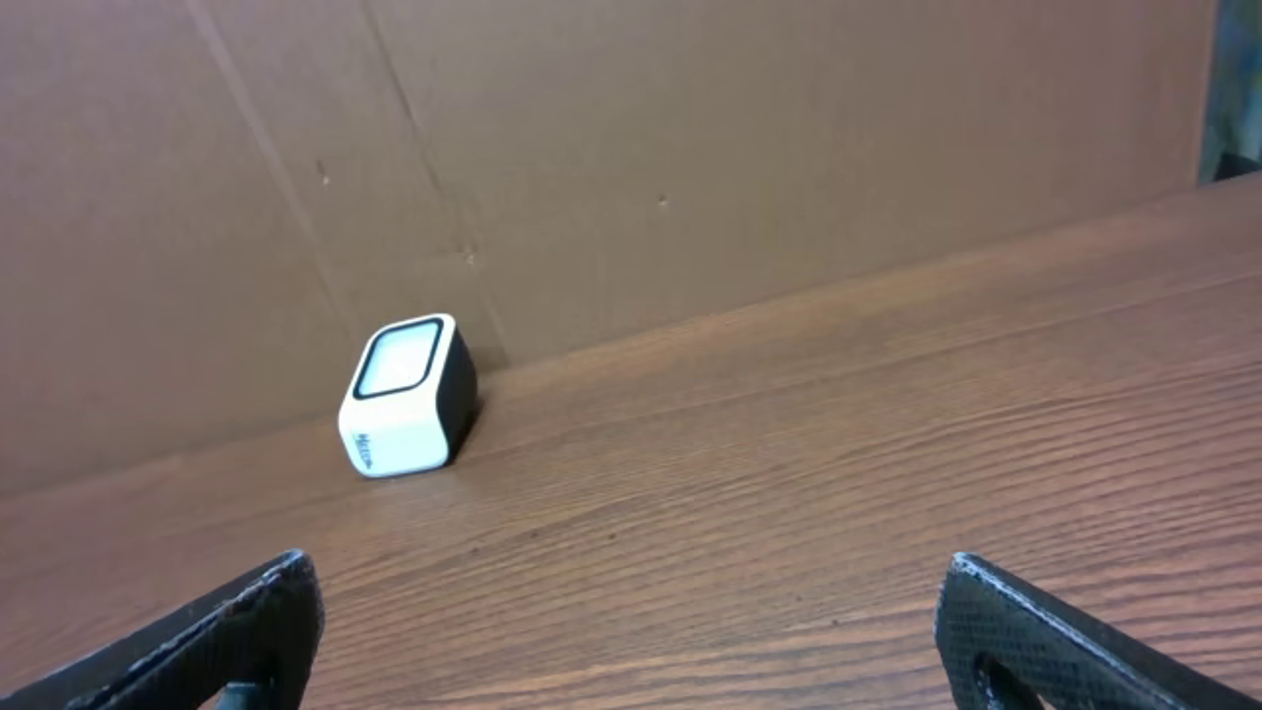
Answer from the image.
1. Distance of the white barcode scanner from the lens (centimetres)?
50
2. What's the actual width across the white barcode scanner (centimetres)?
12
